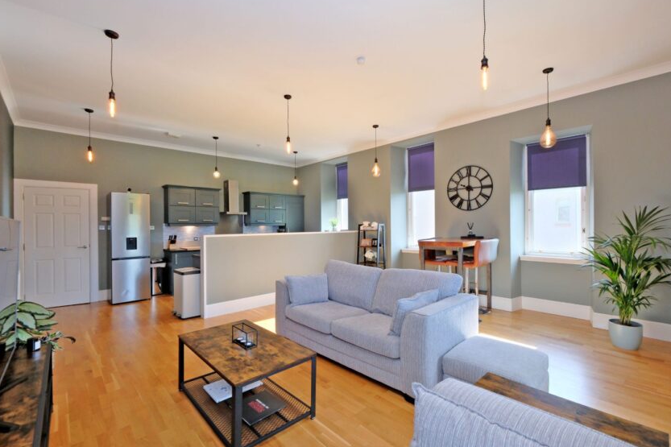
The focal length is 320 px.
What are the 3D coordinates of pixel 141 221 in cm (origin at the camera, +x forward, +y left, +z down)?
(562, 343, -4)

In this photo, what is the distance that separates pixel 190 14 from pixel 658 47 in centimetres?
430

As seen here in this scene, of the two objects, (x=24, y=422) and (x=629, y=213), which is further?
(x=629, y=213)

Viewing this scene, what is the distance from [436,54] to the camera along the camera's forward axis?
10.3 ft

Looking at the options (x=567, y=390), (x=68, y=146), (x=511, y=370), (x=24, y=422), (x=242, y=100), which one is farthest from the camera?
(x=68, y=146)

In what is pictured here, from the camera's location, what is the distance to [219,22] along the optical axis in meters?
2.62

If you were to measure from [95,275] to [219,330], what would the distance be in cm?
424

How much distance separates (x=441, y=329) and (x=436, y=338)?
0.08 meters

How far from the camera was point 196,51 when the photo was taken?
3.04m

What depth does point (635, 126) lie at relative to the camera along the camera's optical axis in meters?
3.61

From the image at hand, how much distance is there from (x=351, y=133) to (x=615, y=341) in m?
4.64

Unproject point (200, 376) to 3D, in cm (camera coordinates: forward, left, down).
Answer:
(268, 114, 129)

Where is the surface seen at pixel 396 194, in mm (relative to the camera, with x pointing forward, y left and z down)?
(6286, -1203, -571)

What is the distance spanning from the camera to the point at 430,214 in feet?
20.0

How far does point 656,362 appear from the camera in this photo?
2.96 metres

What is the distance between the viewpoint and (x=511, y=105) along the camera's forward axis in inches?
177

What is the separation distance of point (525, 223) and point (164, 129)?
6.06 metres

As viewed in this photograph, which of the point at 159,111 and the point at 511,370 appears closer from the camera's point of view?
the point at 511,370

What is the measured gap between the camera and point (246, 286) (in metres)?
4.94

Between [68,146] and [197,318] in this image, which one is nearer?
[197,318]

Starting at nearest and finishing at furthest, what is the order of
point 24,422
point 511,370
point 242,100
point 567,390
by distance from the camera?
point 24,422 < point 511,370 < point 567,390 < point 242,100

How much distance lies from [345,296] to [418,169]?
3.70 metres

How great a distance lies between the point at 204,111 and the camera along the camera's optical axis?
15.2 feet
